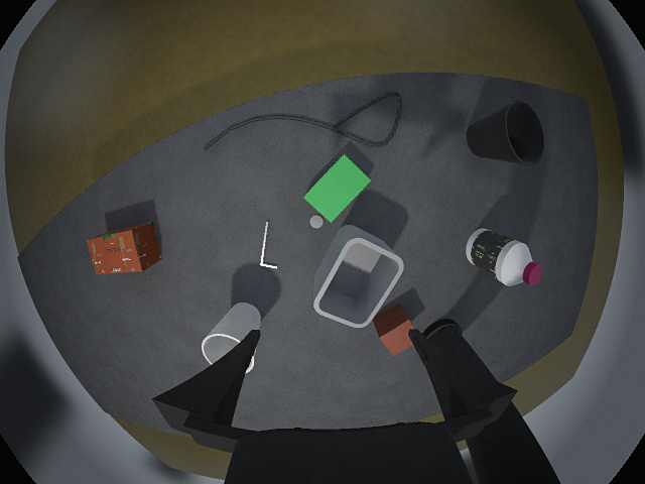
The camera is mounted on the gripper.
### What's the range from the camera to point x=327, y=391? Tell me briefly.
Roughly 41.8 centimeters.

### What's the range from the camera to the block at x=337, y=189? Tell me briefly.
Roughly 28.0 centimeters.

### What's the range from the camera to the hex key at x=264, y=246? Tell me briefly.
Roughly 32.7 centimeters.

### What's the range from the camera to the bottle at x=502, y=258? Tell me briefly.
Roughly 25.1 centimeters.

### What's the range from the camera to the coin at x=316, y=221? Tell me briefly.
Roughly 32.2 centimeters.

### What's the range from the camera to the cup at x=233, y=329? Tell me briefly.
Roughly 27.3 centimeters.

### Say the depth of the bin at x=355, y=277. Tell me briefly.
Roughly 34.5 centimeters.

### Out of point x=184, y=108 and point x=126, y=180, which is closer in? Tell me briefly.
It looks like point x=126, y=180 is nearer.

